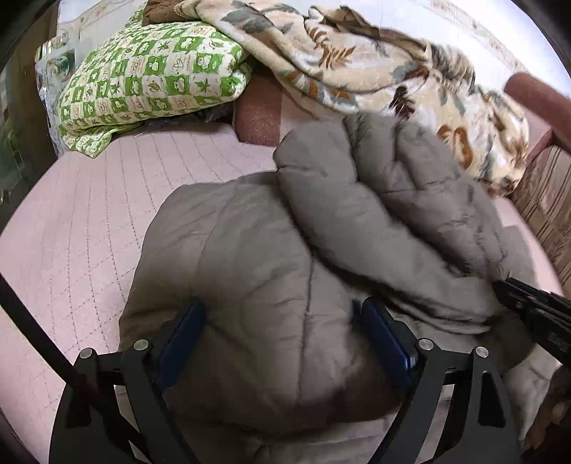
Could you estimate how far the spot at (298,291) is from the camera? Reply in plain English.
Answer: Estimated at 10.8 cm.
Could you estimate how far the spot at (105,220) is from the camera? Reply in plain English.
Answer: Estimated at 21.4 cm.
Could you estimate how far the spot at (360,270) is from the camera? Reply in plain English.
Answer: Estimated at 10.9 cm.
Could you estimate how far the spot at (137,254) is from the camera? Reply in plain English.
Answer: Estimated at 19.1 cm.
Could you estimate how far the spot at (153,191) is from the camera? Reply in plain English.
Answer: Estimated at 25.8 cm.
